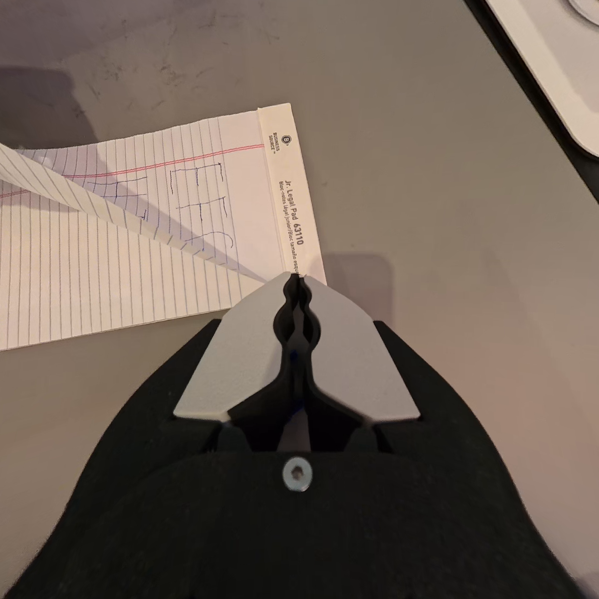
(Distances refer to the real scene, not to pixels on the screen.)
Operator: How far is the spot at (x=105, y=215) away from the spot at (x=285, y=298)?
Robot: about 5.4 inches
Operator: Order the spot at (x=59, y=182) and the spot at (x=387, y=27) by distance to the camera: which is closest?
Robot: the spot at (x=59, y=182)
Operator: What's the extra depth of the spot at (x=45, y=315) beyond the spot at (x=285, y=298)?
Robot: about 1.8 inches
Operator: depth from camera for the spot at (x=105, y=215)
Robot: about 6.2 inches
